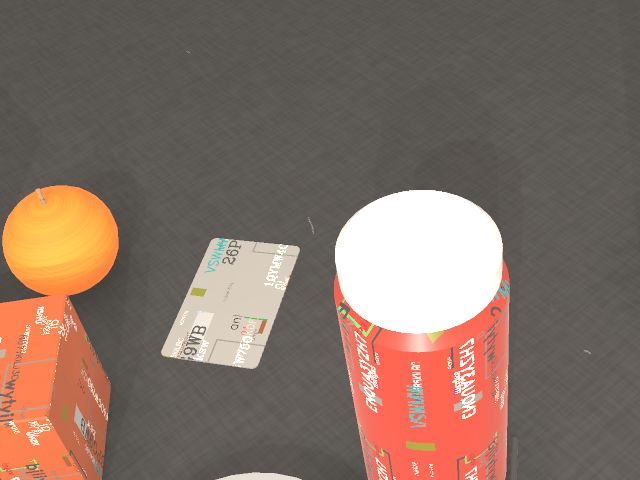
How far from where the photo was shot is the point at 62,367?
42.4cm

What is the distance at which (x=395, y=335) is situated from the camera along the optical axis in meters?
0.326

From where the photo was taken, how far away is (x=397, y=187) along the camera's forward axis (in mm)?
571

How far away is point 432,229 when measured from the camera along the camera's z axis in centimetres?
33.5

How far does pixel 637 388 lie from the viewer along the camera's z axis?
1.491 feet

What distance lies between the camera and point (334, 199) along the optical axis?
0.571 metres

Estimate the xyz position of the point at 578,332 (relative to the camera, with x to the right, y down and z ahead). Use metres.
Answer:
(0.129, 0.046, 0.481)

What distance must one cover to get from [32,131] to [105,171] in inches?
3.02

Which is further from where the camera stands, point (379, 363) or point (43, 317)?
point (43, 317)

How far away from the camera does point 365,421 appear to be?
14.92 inches

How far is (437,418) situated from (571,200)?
0.234m

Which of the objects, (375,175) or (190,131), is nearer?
(375,175)

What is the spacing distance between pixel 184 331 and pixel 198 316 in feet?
0.039

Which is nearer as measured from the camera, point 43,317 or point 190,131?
point 43,317

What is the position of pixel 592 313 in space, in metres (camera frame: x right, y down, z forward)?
(0.138, 0.037, 0.488)

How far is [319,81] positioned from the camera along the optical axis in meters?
0.653

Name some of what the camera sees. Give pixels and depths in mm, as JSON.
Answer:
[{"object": "jar", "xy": [426, 336], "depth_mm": 324}]

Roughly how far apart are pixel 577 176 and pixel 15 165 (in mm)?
357
